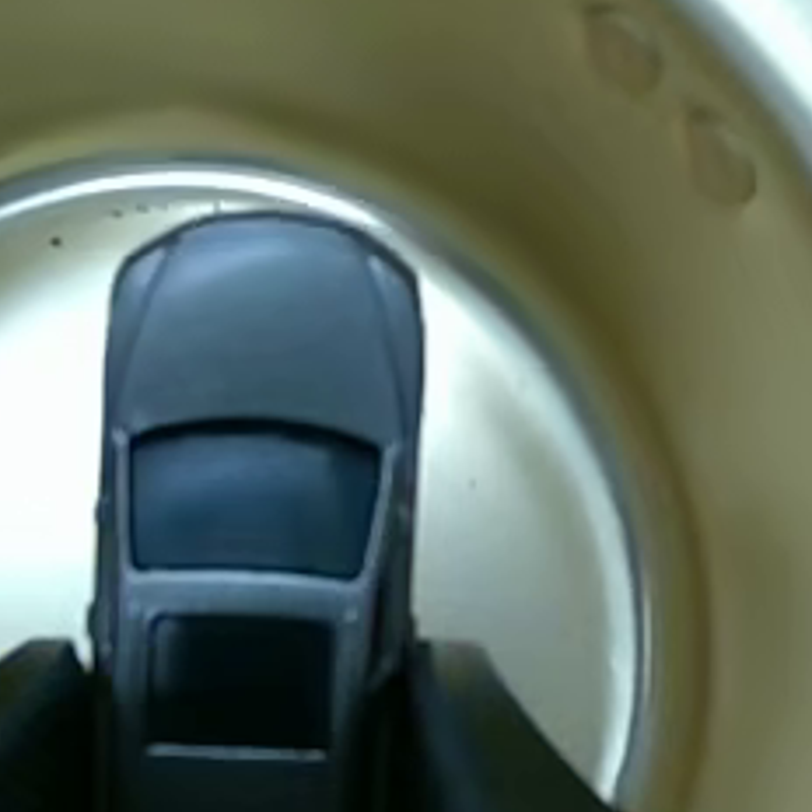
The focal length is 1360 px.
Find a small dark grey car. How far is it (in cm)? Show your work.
Position in the image: (253, 488)
Edges: (91, 617), (406, 634)
Apparent size = √((406 - 91)² + (634 - 617)²) = 315 px
Physical size ≈ 2.5 cm
Depth = focal length × physical size / apparent size = 1360 × 2.5 / 315 = 10.8 cm
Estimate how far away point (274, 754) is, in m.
0.105
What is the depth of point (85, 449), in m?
0.176
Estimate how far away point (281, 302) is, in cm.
10.5
